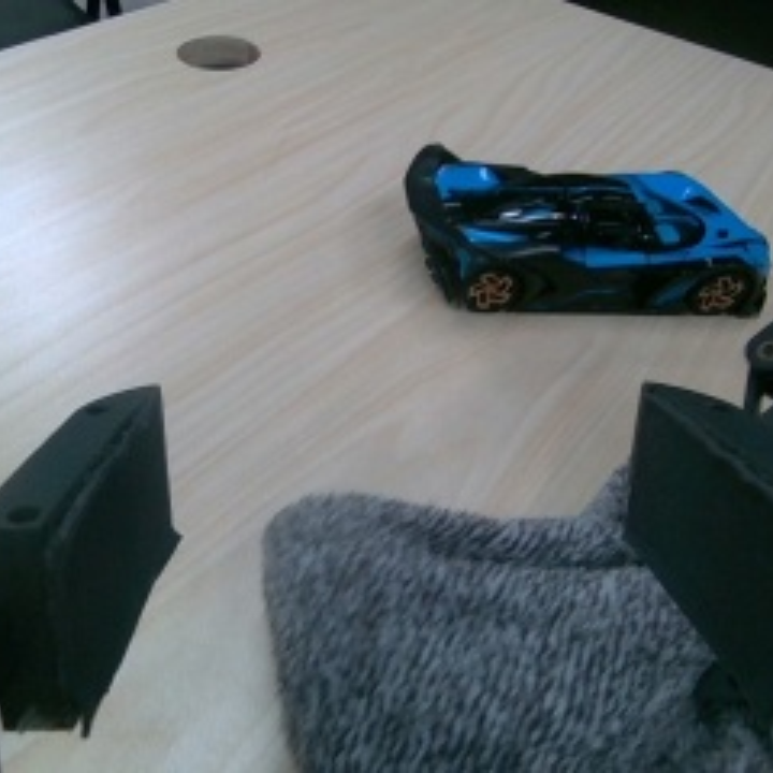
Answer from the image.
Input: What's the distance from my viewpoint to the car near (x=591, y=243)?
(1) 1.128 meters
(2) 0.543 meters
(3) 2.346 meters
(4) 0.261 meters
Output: 4
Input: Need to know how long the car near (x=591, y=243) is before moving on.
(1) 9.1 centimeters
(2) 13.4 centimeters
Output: 2
